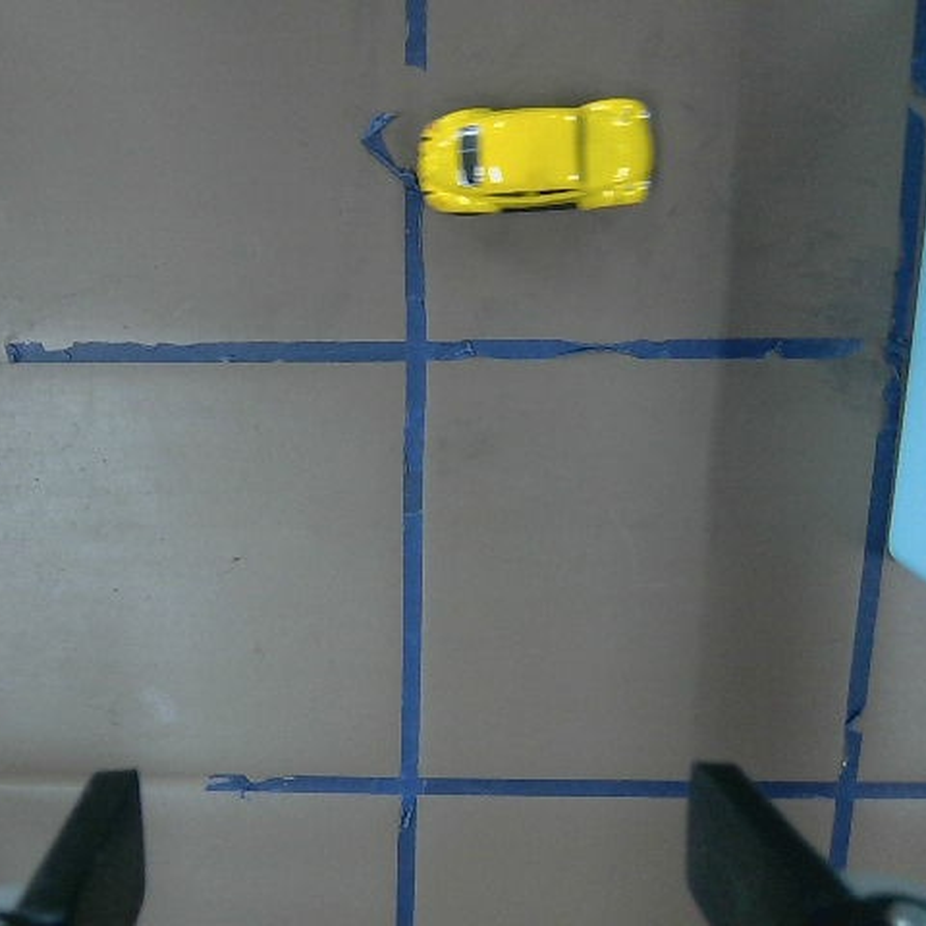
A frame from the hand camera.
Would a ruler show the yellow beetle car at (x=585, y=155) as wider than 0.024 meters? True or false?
true
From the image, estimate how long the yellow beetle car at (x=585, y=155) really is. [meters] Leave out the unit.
0.109
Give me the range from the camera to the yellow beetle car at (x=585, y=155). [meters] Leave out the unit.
0.409
